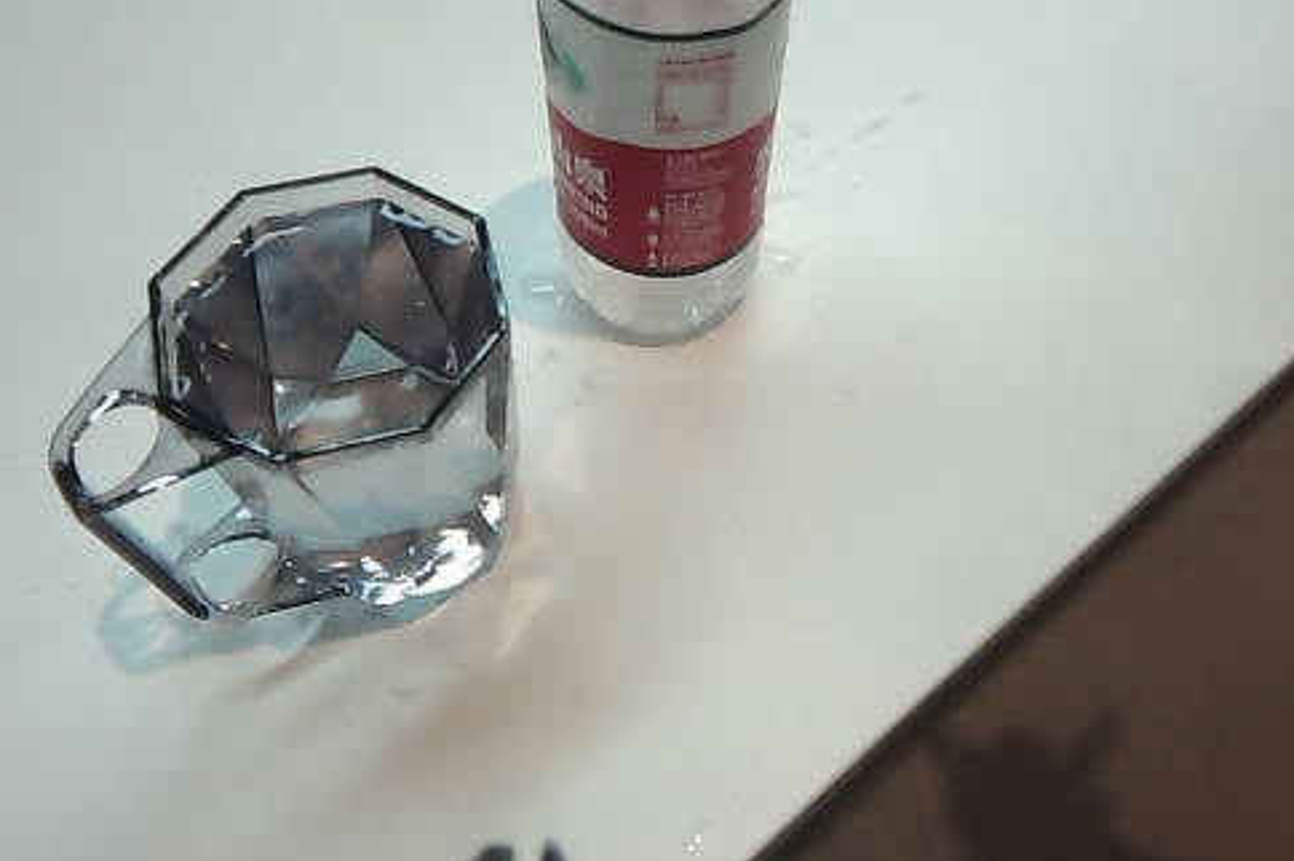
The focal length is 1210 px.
Q: Compared to 0.2 m, is the grey faceted mug wider? Yes or no?
A: no
Q: what depth is the grey faceted mug at
A: It's 0.26 m away.
